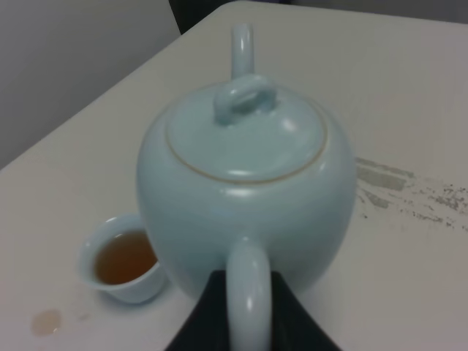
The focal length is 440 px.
Does the small tea stain measure less than 30 mm from side to side? Yes or no?
Answer:
yes
If I drew a straight line from the small tea stain near x=47, y=321 to the handle near x=248, y=304, how long would it be? Tell me briefly.
Answer:
Around 242 mm.
